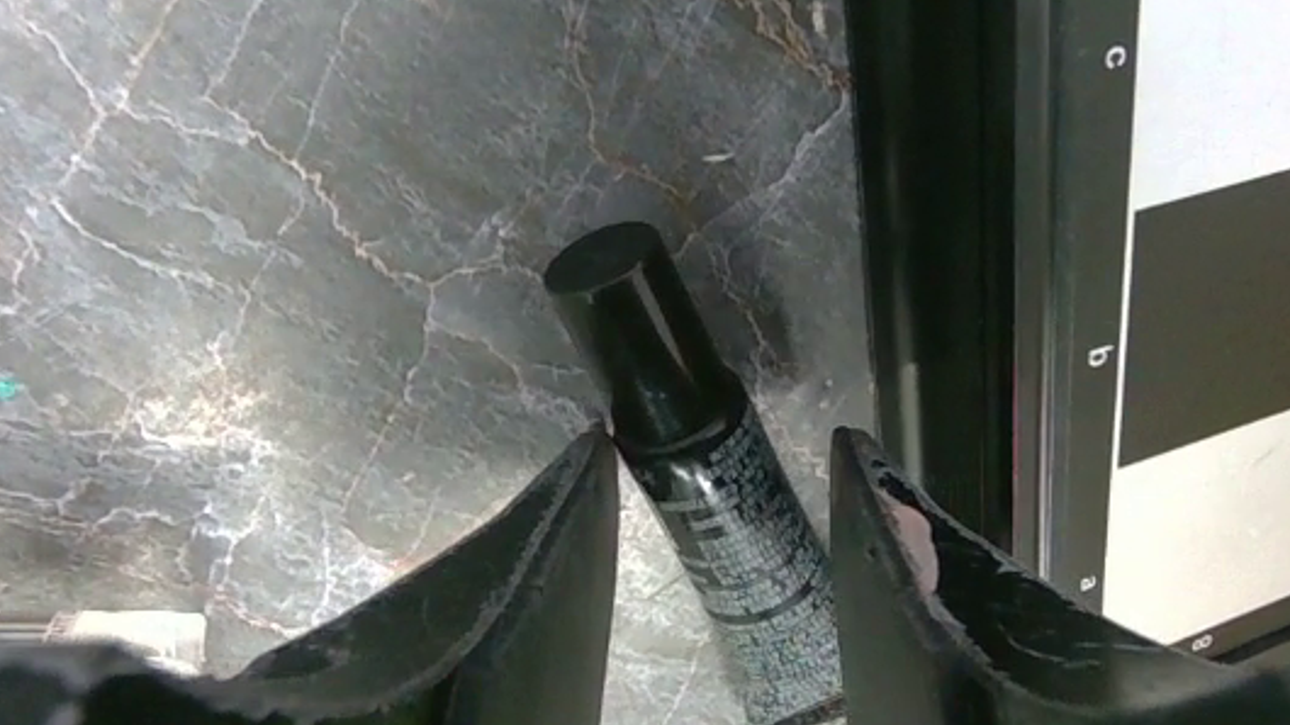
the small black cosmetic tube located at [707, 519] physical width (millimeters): 18
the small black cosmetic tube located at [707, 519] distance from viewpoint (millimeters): 140
